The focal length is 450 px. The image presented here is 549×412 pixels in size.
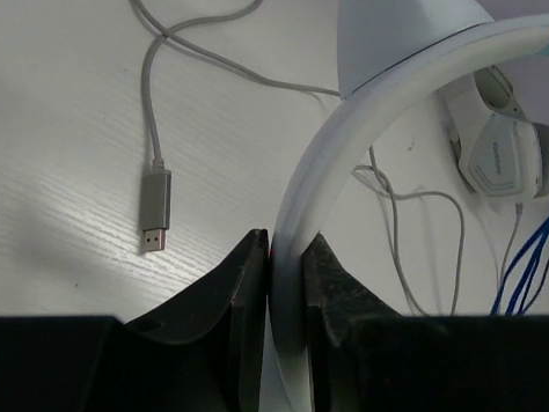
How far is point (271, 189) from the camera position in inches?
13.40

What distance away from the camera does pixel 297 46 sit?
0.394 m

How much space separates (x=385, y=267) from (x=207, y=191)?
0.195m

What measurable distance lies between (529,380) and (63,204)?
0.246 m

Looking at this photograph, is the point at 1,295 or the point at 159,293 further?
the point at 159,293

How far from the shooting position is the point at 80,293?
0.238 m

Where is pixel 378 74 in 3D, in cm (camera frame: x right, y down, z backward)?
(2.8, -3.5, -11.9)

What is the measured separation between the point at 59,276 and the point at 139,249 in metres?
0.044

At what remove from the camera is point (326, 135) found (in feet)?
0.388

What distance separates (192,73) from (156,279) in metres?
0.142

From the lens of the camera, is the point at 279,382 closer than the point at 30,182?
Yes

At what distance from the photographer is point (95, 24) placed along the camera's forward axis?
0.893 ft

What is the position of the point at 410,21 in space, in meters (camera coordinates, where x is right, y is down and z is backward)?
(0.035, -0.048, -0.113)

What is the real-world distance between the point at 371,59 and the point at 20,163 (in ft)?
0.623

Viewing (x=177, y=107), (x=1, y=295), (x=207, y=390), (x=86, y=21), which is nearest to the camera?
(x=207, y=390)

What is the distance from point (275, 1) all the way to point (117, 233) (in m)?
0.247

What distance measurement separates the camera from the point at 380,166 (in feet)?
1.456

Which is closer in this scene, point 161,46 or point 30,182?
point 30,182

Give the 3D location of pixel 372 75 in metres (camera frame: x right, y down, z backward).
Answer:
(0.027, -0.035, -0.120)

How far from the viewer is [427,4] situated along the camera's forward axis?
11.2cm

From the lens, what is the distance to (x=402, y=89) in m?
0.112

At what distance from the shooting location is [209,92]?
12.60 inches

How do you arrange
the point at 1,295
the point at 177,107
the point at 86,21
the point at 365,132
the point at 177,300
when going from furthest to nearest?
the point at 177,107
the point at 86,21
the point at 1,295
the point at 365,132
the point at 177,300
